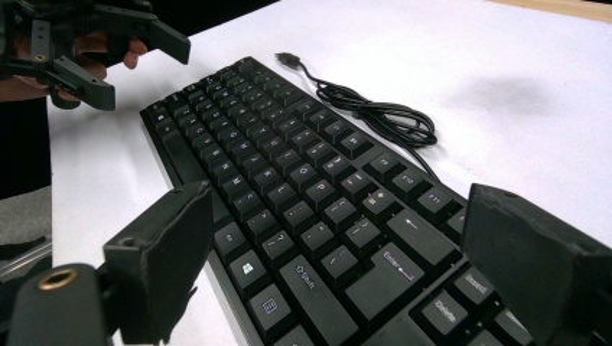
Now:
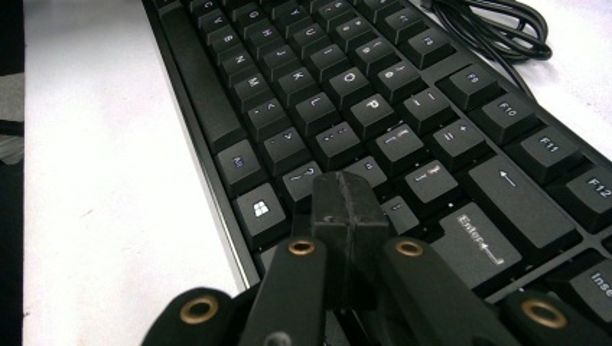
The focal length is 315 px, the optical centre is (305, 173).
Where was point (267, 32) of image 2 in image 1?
[244, 145]
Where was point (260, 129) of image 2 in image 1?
[243, 213]
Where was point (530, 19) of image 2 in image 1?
[422, 120]
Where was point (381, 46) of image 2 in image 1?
[324, 147]
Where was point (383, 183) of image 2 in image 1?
[332, 238]
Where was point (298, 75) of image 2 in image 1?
[267, 173]
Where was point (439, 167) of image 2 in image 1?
[367, 223]
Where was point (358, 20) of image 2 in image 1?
[307, 131]
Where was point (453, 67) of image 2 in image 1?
[372, 156]
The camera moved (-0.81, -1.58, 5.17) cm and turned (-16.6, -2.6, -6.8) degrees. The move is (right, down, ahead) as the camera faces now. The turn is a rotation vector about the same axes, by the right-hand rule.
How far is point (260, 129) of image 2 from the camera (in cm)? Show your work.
Same point in image 1: (243, 213)
Lens distortion: small
With the camera's turn undone = (243, 213) rotated by (16.6, 2.6, 6.8) degrees = (258, 114)
Disparity in y = 114 - 129 = -15 px
Pixels from centre = 114 - 173 = -59 px
Depth = (focal length * move down - pixels from centre * move ahead) / disparity = (315 * (-1.58) - (-59) * 5.17) / (-15) = (-497.7 - (-305.03)) / (-15) = -192.67 / (-15) = 12.8 cm
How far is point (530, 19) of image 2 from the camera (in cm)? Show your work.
Same point in image 1: (422, 120)
Lens distortion: small
With the camera's turn undone = (422, 120) rotated by (16.6, 2.6, 6.8) degrees = (462, 34)
Disparity in x = 462 - 530 = -68 px
Pixels from centre = 462 - 305 = 157 px
Depth = (focal length * move right - pixels from centre * move ahead) / disparity = (315 * (-0.81) - 157 * 5.17) / (-68) = (-255.15 - 811.69) / (-68) = -1066.84 / (-68) = 15.7 cm
